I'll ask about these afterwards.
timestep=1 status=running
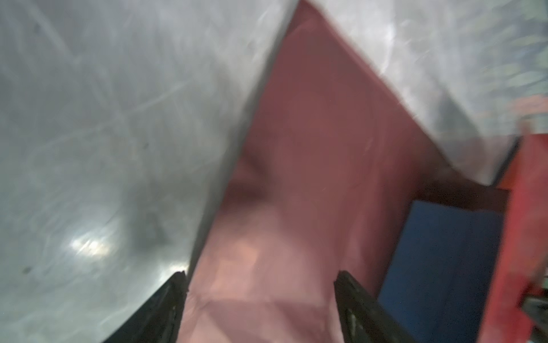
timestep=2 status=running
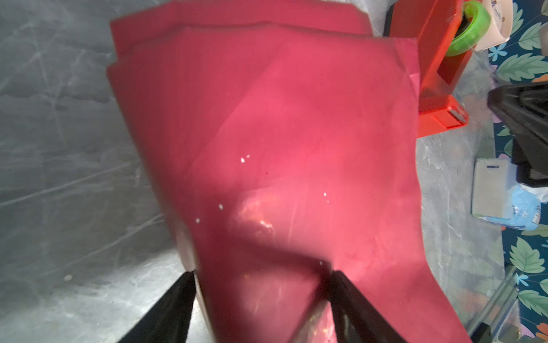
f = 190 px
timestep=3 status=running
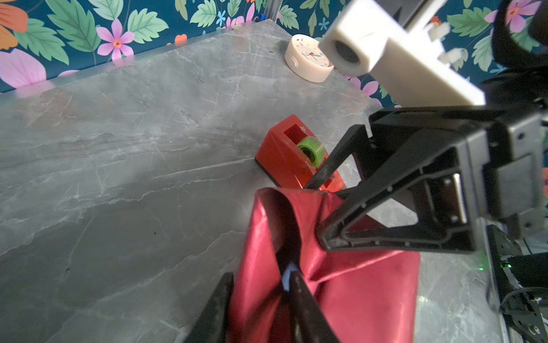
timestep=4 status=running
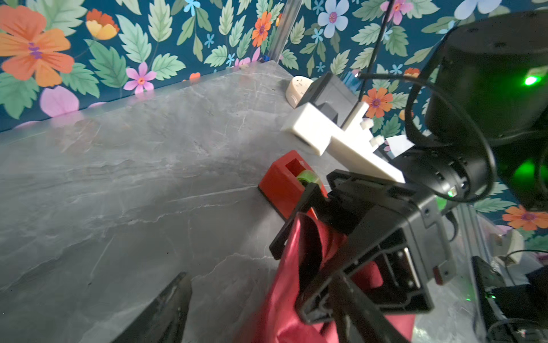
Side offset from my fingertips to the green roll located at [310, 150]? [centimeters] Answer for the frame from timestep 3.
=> 6.3 cm to the right
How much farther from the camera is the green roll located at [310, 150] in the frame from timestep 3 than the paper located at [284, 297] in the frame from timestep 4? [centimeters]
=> 12.7 cm
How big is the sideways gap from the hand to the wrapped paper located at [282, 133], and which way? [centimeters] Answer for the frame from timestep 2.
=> 0.7 cm to the right
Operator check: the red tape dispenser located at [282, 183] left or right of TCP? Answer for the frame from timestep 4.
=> right
